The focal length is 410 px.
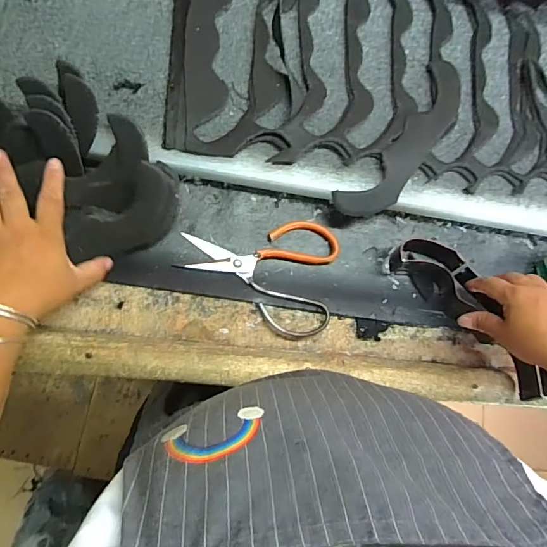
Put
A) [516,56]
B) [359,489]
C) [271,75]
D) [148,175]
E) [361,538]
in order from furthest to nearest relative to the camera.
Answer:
[516,56] > [271,75] > [148,175] > [359,489] > [361,538]

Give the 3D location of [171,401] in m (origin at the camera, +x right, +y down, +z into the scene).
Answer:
(-0.133, 0.166, 0.539)

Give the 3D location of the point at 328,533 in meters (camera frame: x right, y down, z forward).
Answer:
(0.026, 0.121, 0.193)

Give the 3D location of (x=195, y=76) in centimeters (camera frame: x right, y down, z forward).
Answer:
(-8.9, -22.3, 46.8)

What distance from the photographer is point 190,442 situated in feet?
0.827

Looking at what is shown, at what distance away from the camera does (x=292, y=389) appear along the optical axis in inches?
12.03

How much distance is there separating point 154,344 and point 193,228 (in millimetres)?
144

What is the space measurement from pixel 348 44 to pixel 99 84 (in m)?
0.296

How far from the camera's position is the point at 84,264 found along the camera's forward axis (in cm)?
42.6

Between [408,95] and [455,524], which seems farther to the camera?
[408,95]

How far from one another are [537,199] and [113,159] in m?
0.523

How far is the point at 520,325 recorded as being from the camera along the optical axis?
1.345ft

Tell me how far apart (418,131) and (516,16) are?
0.748 ft

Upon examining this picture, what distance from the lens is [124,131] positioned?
1.451 ft

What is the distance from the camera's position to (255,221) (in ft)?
1.677

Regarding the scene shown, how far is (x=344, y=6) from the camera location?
0.511 metres

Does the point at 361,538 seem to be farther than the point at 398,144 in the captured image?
No

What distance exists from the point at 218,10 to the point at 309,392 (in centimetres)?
44.1

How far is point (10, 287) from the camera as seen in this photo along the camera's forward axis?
35.5 centimetres

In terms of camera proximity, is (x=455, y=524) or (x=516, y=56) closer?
(x=455, y=524)

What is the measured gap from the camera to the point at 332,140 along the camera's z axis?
482 mm

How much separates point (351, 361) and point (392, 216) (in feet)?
0.652

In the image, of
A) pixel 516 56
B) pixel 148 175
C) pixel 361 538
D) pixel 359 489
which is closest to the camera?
pixel 361 538
